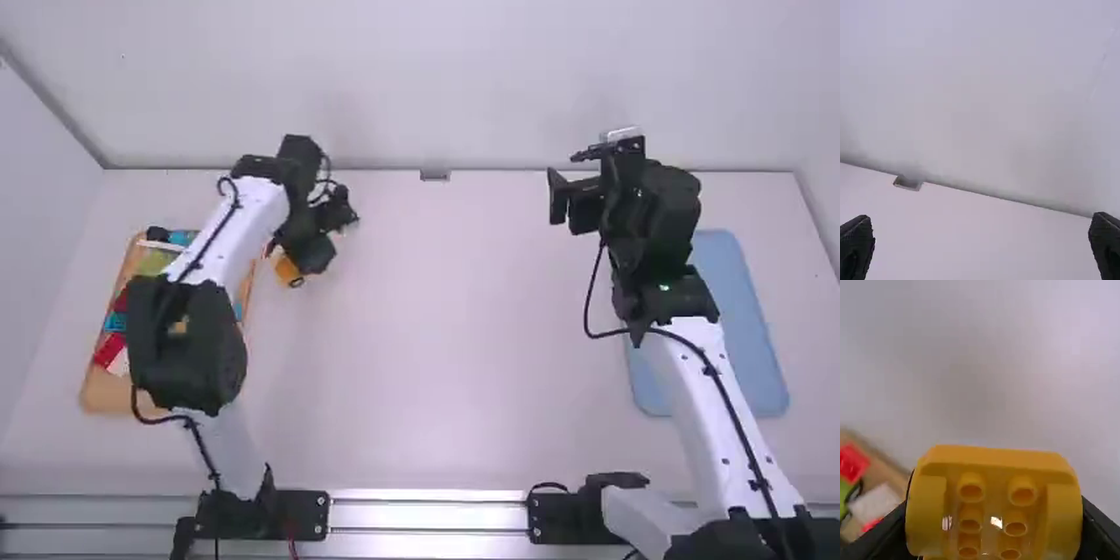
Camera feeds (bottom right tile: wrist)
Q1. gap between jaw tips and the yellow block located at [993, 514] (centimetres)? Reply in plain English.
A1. Distance from the claw tips to the yellow block located at [993, 514] is estimated at 2.1 centimetres.

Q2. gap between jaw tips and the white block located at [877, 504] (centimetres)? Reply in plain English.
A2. Distance from the claw tips to the white block located at [877, 504] is estimated at 23.0 centimetres.

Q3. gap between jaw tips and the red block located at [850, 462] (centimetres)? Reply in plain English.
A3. Distance from the claw tips to the red block located at [850, 462] is estimated at 21.0 centimetres.

